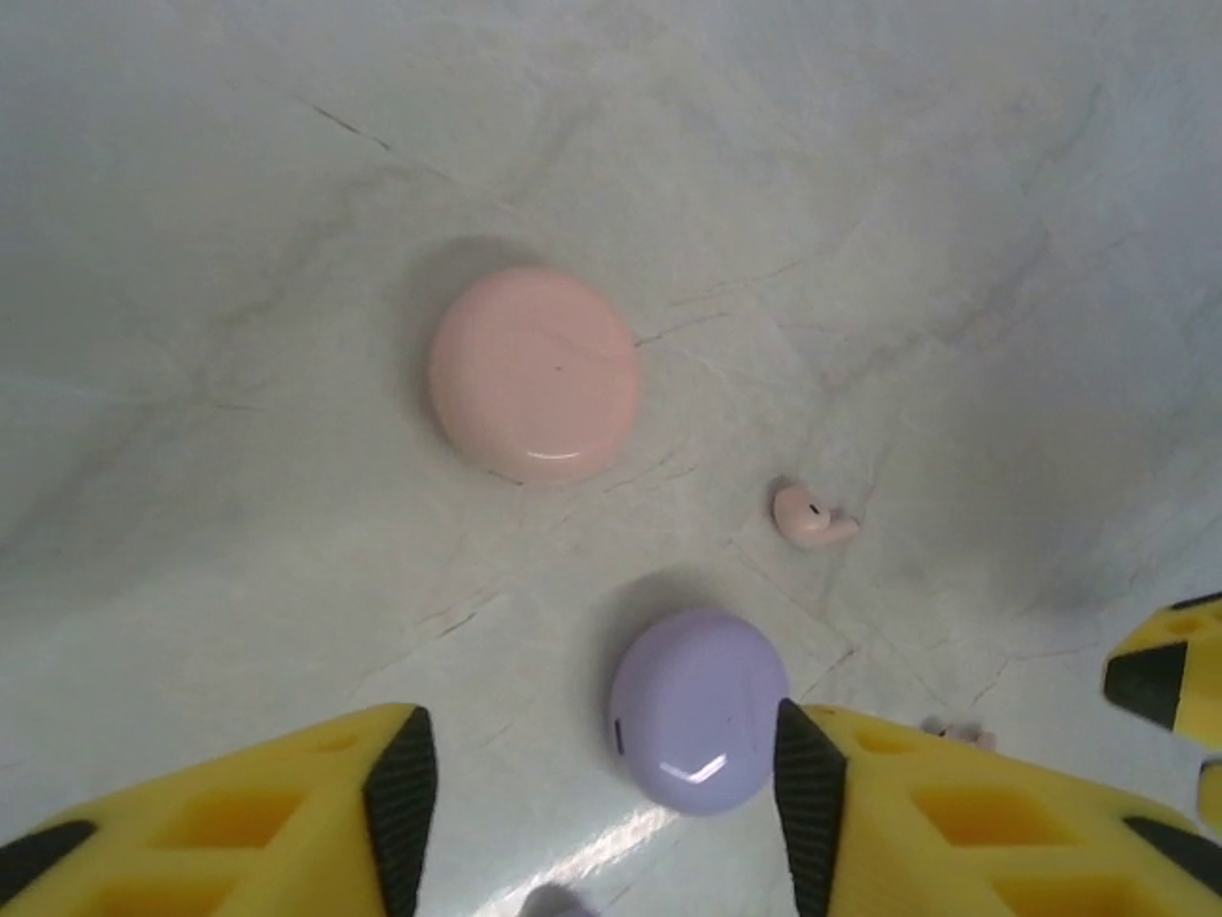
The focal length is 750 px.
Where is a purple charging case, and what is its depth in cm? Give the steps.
Pixel: (701, 682)
Edges: (675, 809), (716, 611)
Apparent span = sqrt((716 - 675)**2 + (809 - 611)**2) = 202 px
Real span ~ 4.7 cm
Depth = focal length * real span / apparent span = 750 * 4.7 / 202 = 17.5 cm
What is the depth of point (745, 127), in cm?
22.7
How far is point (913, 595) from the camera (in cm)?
24.7
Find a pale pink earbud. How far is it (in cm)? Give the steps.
Pixel: (804, 520)
Edges: (796, 543), (822, 505)
Apparent span = sqrt((822 - 796)**2 + (543 - 505)**2) = 46 px
Real span ~ 1.3 cm
Depth = focal length * real span / apparent span = 750 * 1.3 / 46 = 21.2 cm
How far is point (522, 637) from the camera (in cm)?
17.7
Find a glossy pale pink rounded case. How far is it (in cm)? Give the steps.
Pixel: (531, 362)
Edges: (534, 268), (534, 482)
Apparent span = 482 - 268 = 214 px
Real span ~ 4.8 cm
Depth = focal length * real span / apparent span = 750 * 4.8 / 214 = 16.8 cm
